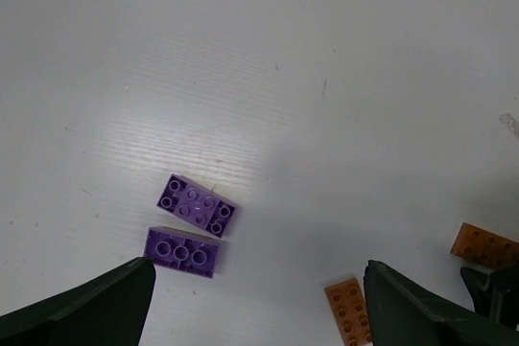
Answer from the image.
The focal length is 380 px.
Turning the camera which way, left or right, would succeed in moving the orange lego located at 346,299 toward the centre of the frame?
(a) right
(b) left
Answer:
(a)
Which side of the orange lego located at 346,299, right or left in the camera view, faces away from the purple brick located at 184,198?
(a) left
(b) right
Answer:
(b)
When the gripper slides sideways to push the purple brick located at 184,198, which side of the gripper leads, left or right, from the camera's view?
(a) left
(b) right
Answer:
(a)
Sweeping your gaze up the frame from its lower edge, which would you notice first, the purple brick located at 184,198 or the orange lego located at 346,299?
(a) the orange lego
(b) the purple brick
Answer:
(a)
